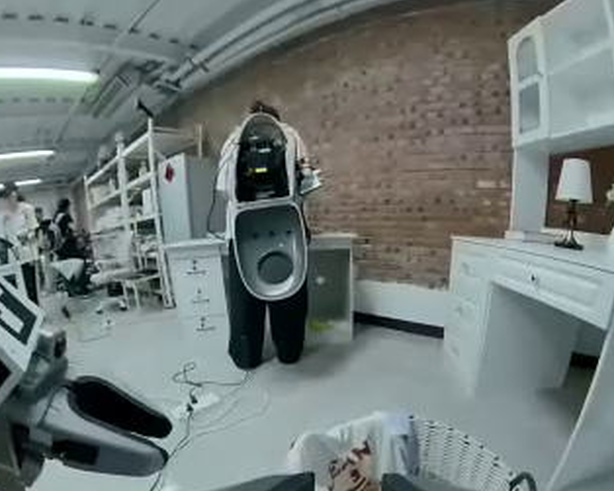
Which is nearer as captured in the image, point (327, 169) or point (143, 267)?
point (327, 169)

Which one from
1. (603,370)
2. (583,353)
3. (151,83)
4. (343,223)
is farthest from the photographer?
(151,83)

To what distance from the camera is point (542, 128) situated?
1.16 metres

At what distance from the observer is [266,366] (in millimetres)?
1625

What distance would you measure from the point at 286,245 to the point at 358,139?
1.27 meters

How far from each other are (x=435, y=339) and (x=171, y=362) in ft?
5.92

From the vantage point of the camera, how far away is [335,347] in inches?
73.13

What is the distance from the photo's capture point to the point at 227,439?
98.5 centimetres

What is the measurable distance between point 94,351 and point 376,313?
2.24 metres

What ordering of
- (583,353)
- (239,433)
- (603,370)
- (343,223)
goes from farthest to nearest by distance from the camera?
(343,223)
(583,353)
(239,433)
(603,370)

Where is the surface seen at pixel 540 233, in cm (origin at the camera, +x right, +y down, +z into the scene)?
(118.9, -12.6, 129.6)

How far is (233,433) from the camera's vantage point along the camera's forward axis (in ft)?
3.36

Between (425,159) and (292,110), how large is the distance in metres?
1.29

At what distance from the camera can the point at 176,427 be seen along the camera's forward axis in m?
1.07

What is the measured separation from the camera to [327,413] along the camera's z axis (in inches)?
44.23

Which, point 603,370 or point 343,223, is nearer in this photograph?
point 603,370

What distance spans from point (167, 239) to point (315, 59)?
86.69 inches

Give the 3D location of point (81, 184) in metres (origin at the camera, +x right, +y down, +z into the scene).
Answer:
(-4.683, -1.489, 5.693)

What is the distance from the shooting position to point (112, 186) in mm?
4123

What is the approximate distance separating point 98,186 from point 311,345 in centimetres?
472.1

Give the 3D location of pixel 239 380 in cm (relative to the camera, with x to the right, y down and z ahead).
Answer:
(-38.0, 70.7, 147.0)

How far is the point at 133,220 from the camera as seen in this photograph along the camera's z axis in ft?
11.77

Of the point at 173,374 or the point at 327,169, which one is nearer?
the point at 173,374
